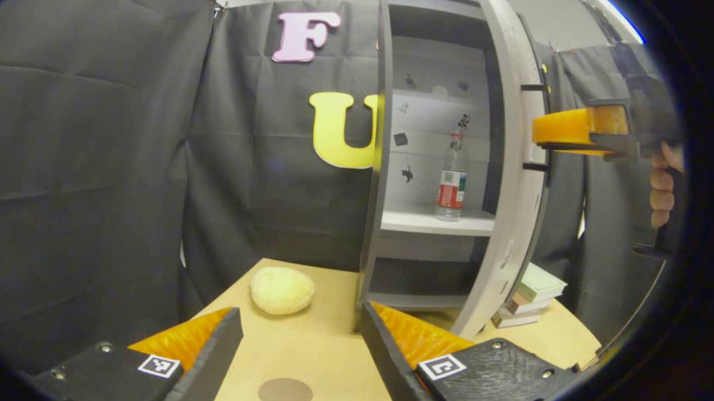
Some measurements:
Prompt: I'd like the distance from the camera to the wooden table seen at [344, 363]. Report lengths in cm. A rough figure will do. Return JSON.
Response: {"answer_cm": 51}

Prompt: From where this photo was taken, how far away is the spot at pixel [184, 221], in cm? A rough figure will do. Return JSON.
Response: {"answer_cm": 101}

Prompt: Could you work out the distance between the wooden table seen at [344, 363] and the spot at pixel [310, 209], in cm? A rough figure will do. Return JSON.
Response: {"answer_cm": 69}

Prompt: I need to know: is the spot at pixel [418, 85] nearer the camera than the grey cabinet seen at [385, 132] is? Return JSON.
Response: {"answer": false}

